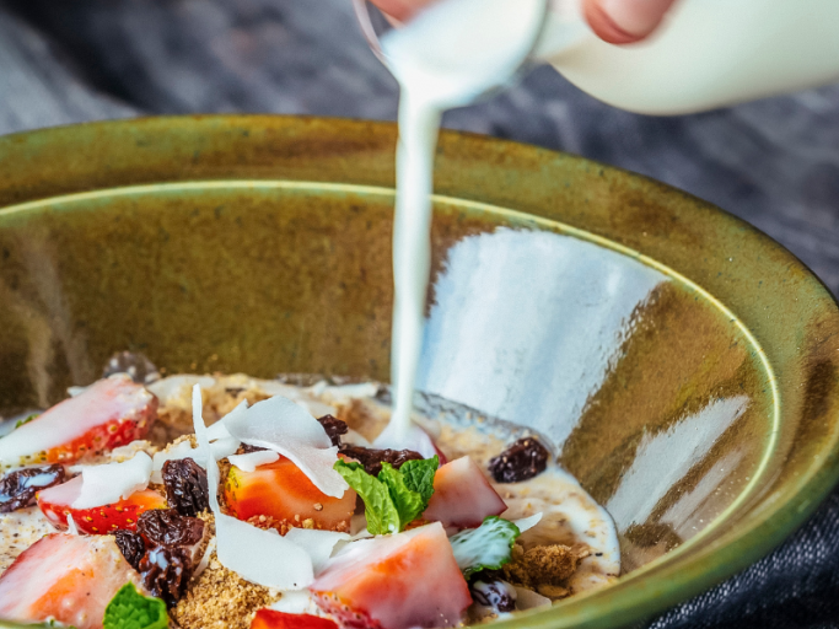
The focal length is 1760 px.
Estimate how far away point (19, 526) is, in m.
0.30
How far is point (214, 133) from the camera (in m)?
0.35
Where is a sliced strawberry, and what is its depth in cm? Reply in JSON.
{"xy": [80, 425], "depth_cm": 31.8}
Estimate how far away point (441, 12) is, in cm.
31.3
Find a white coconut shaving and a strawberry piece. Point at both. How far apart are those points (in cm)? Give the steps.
White coconut shaving: at (243, 536), depth ≈ 27.3 cm
Strawberry piece: at (394, 582), depth ≈ 25.7 cm
Offset across the image ≈ 2.3 cm
Depth offset = 27.3 - 25.7 = 1.6 cm
Straight-line distance = sqrt(offset across the image^2 + depth offset^2) = sqrt(2.3^2 + 1.6^2) = 2.8 cm
